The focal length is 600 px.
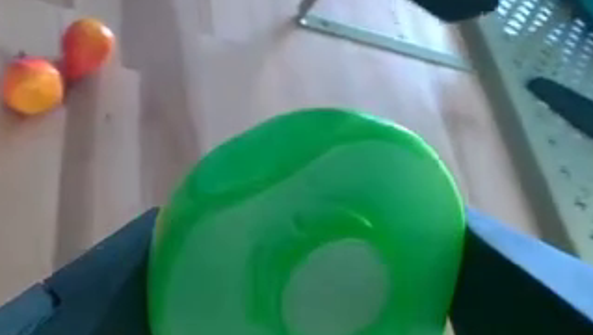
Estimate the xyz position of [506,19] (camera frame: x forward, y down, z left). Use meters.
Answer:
(0.329, -0.081, -0.114)

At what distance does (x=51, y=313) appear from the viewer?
0.065 metres

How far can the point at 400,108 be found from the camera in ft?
1.634

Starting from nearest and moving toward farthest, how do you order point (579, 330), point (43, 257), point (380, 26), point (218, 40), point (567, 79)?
point (579, 330) < point (43, 257) < point (567, 79) < point (218, 40) < point (380, 26)

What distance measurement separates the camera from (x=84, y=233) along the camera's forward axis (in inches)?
12.11

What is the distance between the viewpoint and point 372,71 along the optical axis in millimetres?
504

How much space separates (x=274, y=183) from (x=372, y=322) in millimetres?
27

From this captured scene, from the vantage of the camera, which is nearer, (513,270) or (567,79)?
(513,270)

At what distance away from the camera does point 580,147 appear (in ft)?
0.984

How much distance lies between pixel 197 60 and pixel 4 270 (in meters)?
0.193

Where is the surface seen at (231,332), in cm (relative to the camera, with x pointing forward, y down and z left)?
(8.5, 2.3, 0.9)

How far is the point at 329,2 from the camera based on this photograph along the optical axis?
1.707ft

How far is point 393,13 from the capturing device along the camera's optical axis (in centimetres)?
56.6

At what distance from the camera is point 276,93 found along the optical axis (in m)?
0.432

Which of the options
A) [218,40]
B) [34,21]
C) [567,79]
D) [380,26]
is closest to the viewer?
[567,79]

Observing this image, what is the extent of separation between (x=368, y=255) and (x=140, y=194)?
26.7 centimetres

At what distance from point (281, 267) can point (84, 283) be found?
0.086 feet

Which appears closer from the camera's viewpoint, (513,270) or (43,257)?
(513,270)

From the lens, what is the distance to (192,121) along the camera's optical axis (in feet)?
1.247

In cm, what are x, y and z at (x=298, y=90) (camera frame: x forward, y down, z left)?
(44.7, -5.8, -0.1)

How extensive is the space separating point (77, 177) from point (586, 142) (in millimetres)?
262

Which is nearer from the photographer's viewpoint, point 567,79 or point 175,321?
point 175,321

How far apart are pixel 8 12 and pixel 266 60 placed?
0.182m
